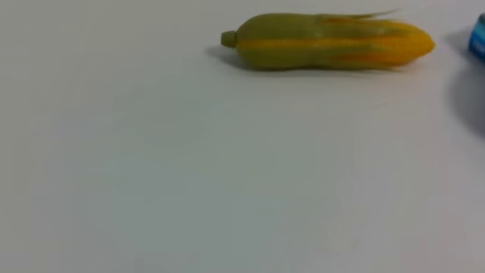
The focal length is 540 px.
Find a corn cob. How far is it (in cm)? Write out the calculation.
Pixel: (327, 42)
Edge pixels: (221, 43), (432, 40)
Span in pixels = √((432 − 221)² + (43 − 40)²) = 211 px
True span ≈ 18.5 cm
Depth = focal length × true span / span in pixels = 540 × 18.5 / 211 = 47.3 cm
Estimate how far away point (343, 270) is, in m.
0.367
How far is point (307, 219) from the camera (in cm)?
39.4
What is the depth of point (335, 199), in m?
0.406
